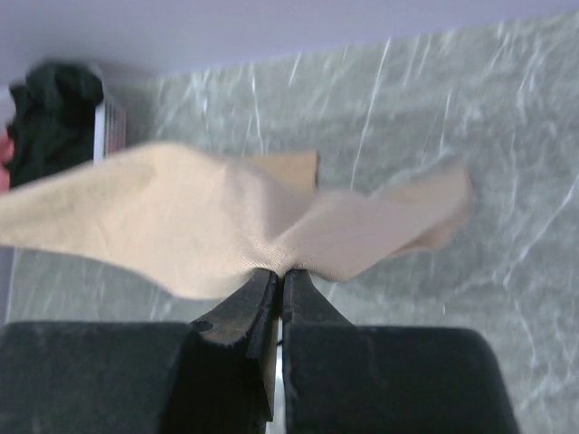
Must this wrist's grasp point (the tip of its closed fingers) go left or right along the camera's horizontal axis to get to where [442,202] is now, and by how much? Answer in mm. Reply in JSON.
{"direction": "right", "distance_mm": 212}

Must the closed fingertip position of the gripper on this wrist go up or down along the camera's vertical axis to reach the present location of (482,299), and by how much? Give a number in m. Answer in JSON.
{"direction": "down", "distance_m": 0.096}

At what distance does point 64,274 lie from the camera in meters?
0.699

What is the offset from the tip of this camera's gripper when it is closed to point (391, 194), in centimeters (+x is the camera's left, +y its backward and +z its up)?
(-14.6, -38.2, 4.9)

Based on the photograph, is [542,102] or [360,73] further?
[360,73]

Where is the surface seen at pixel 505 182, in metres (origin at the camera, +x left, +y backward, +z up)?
(-0.290, -0.491, 0.046)

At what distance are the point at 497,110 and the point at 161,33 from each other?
0.536 meters

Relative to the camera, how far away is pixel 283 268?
12.1 centimetres

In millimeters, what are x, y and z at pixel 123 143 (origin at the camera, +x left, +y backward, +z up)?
(335, -683, 139)

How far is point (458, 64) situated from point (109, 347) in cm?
61.3

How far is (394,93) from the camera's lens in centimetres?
55.5

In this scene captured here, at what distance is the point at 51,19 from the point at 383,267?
64.0 cm

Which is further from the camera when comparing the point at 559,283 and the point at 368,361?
the point at 559,283

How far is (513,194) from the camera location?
0.486 metres

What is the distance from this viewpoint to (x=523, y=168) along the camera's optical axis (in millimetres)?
487

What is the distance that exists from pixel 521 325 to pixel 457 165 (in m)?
0.231

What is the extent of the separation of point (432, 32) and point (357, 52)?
0.389 ft

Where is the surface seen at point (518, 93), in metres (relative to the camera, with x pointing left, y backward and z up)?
(-0.317, -0.502, 0.174)

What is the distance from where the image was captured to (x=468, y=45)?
53.3 cm

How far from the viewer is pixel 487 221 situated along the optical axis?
0.490m

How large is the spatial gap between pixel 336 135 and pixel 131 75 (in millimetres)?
442

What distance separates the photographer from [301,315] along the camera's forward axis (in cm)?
8.1

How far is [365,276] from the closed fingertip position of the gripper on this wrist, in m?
0.400

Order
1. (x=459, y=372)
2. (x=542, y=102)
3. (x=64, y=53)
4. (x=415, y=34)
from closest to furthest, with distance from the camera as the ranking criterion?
(x=459, y=372)
(x=542, y=102)
(x=415, y=34)
(x=64, y=53)

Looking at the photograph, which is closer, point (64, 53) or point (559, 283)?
point (559, 283)

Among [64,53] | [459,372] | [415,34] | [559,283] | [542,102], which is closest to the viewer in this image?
[459,372]

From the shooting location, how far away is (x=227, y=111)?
64.0 centimetres
